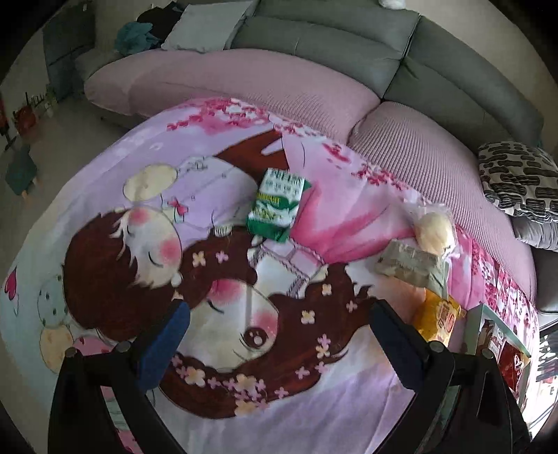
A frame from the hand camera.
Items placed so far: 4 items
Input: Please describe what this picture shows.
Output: A dark gripper is positioned over a sofa covered with a cartoon-print cloth, on which several small packaged items are lying.
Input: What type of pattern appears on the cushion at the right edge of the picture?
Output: A dark, wavy striped pattern
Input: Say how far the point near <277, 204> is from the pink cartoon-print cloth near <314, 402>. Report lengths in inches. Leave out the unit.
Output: 7.0
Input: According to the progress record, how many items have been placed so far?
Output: A total of 4 items have been placed so far.
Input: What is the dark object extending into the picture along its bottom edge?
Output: A robotic or hand-held gripper
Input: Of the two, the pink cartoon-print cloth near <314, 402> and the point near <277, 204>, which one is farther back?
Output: point near <277, 204>
